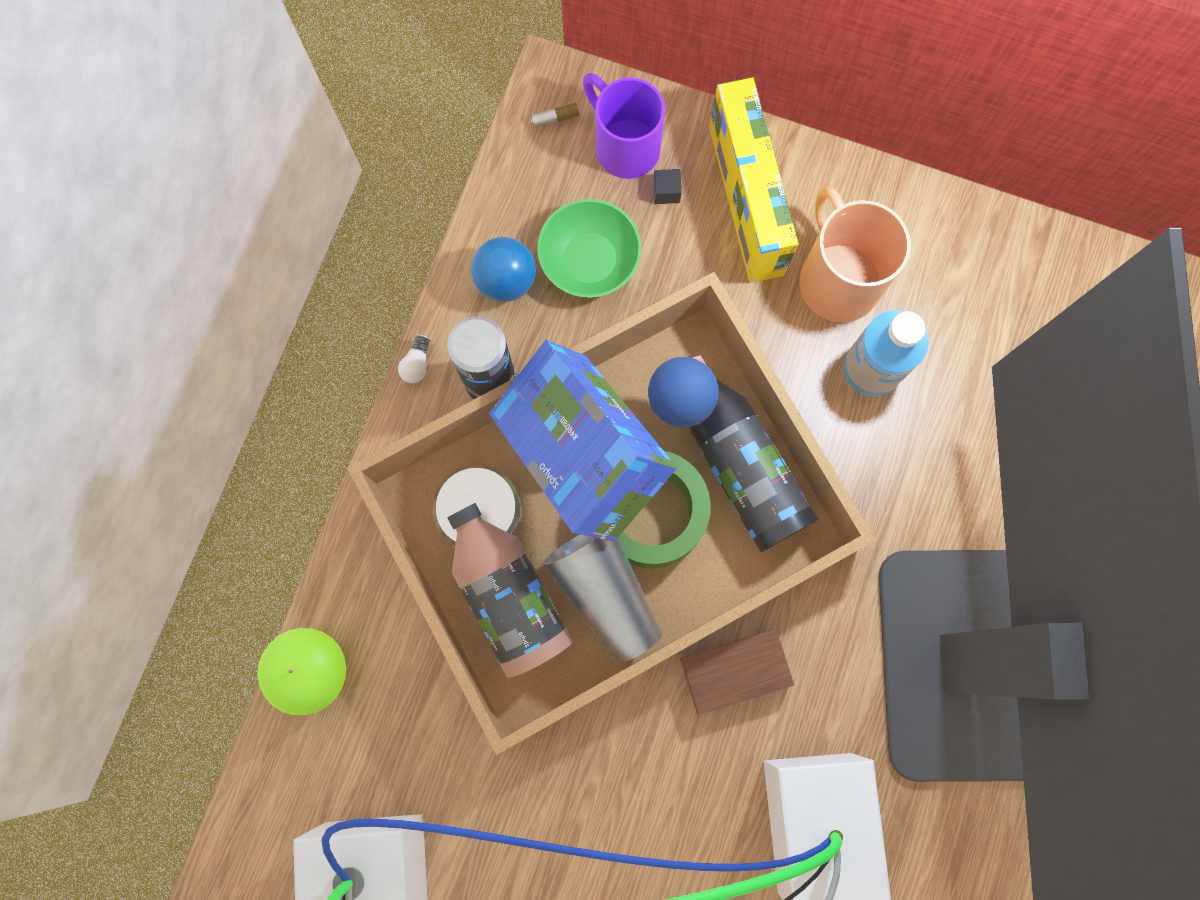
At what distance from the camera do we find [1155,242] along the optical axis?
28.28 inches

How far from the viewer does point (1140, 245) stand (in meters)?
1.18

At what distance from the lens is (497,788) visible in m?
1.07

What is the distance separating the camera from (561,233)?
117.1 cm

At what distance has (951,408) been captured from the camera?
1.15m

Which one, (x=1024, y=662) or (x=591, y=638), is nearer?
(x=1024, y=662)

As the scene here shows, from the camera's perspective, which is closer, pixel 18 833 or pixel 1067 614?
pixel 1067 614

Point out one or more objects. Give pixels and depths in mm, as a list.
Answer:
- block [737,671]: 1068 mm
- battery [555,115]: 1195 mm

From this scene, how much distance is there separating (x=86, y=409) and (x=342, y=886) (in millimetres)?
653

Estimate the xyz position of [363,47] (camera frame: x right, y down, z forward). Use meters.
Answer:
(-0.399, -0.679, 1.897)

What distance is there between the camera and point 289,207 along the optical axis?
1.62 metres

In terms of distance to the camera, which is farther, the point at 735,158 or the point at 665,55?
the point at 665,55

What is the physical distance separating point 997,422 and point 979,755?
322 millimetres

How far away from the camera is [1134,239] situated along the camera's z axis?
1182mm

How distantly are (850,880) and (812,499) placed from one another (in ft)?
1.17

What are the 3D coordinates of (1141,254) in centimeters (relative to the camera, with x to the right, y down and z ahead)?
(35.5, -12.8, 73.7)

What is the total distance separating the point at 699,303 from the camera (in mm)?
1137

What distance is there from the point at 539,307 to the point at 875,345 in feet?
1.13
